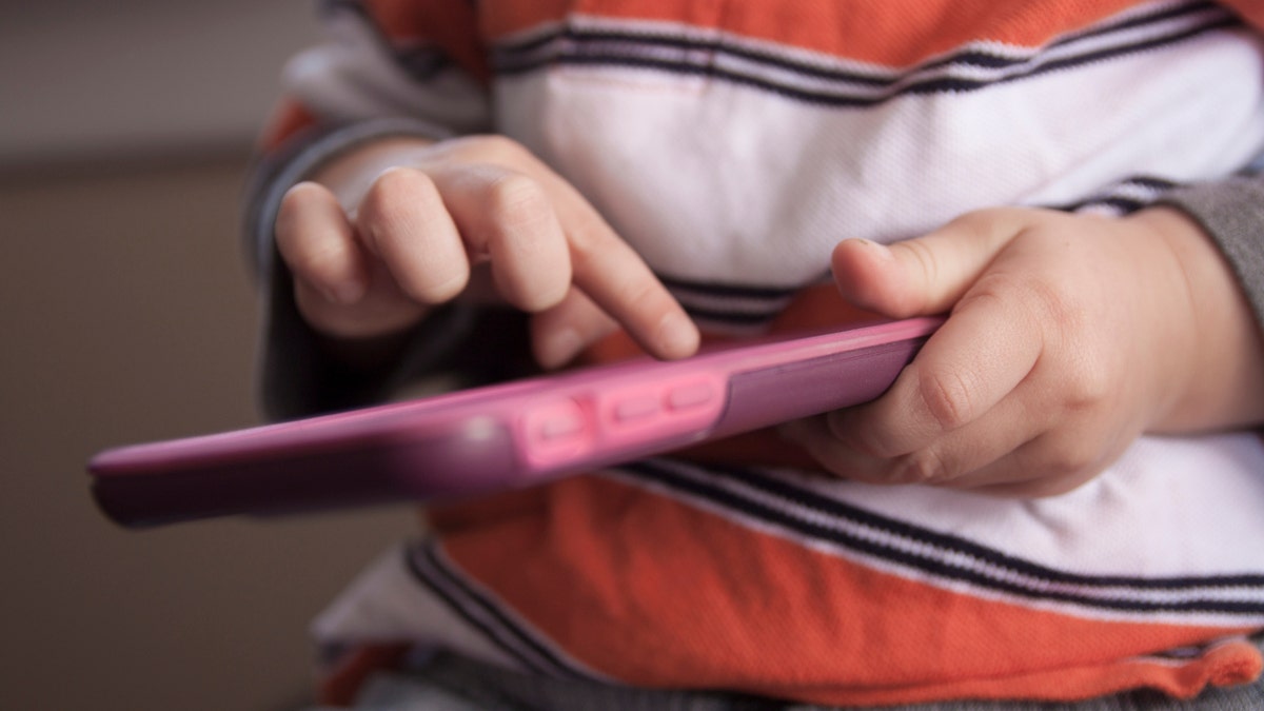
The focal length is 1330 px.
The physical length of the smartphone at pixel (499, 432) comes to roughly 14 cm.
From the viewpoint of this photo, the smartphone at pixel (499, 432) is 21 cm away.
